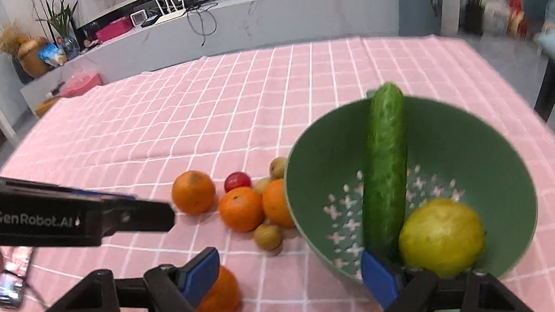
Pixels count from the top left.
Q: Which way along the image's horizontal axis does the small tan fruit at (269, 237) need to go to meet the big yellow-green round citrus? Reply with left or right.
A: right
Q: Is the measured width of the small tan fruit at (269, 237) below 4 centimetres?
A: Yes
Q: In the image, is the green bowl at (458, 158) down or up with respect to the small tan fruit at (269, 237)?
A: up
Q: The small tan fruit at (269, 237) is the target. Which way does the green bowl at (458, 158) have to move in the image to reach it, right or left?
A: left
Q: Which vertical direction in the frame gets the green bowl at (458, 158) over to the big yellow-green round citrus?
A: down
